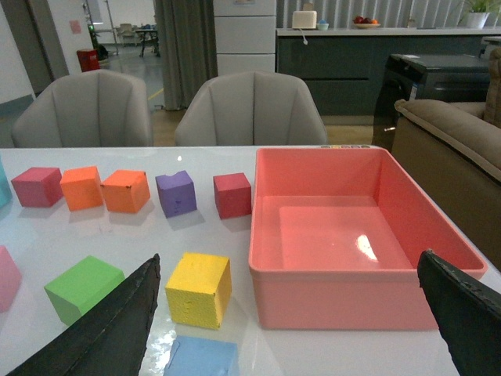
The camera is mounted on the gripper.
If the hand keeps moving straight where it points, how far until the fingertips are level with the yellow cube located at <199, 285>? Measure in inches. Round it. That'd be 7 in.
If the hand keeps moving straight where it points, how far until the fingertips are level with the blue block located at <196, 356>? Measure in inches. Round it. That'd be 4 in.
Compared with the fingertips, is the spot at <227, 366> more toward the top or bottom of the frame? The spot at <227, 366> is nearer the bottom of the frame than the fingertips.
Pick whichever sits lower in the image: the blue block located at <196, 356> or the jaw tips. The blue block located at <196, 356> is lower in the image.
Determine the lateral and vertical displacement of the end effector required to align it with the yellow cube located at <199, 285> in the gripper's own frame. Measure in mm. You'd move 67 mm to the left and 199 mm down.
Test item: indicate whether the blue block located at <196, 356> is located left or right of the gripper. Left.
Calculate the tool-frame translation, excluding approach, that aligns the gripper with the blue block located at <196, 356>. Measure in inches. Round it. To line the gripper up with the blue block located at <196, 356> in its own frame, it should move 2 in to the left and 8 in down.
